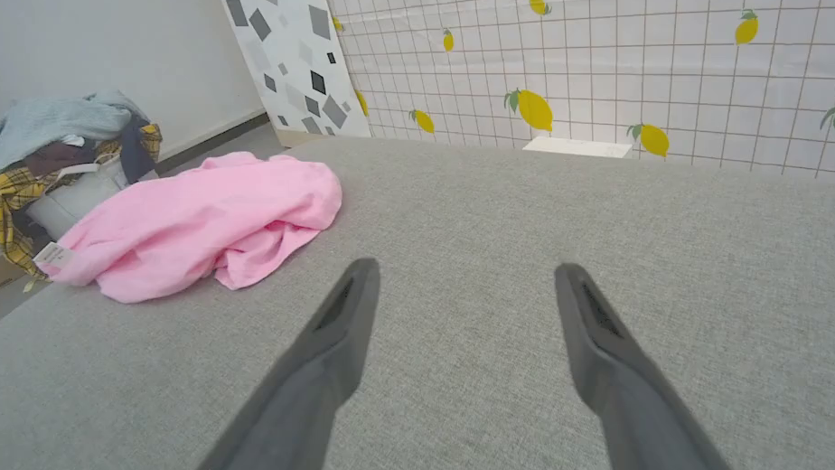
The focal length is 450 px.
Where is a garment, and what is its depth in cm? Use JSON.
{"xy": [223, 217], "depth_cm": 34.8}
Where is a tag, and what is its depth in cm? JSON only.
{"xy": [55, 255], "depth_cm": 39.7}
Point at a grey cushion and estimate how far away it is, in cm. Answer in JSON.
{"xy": [818, 300], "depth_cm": 22.3}
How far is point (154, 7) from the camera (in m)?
1.650
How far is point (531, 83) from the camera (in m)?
0.951
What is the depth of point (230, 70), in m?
1.913
